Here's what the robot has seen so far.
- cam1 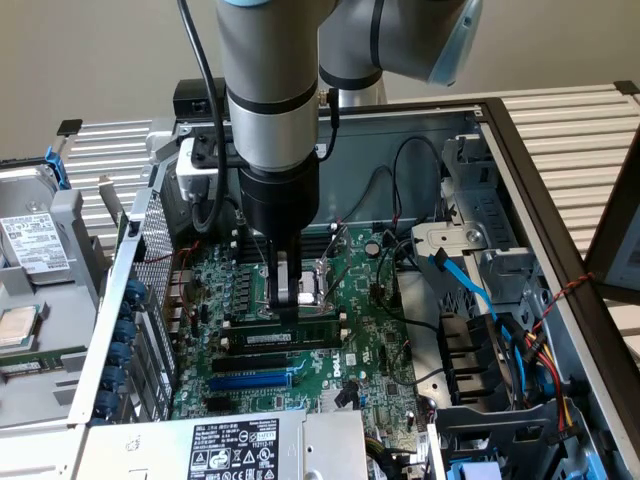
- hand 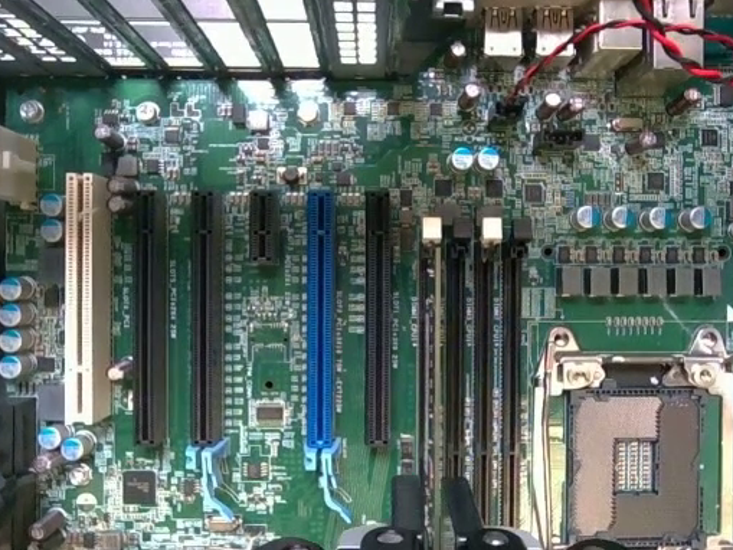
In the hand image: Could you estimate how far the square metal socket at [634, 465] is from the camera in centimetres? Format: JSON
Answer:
{"estimate_cm": 20.6}
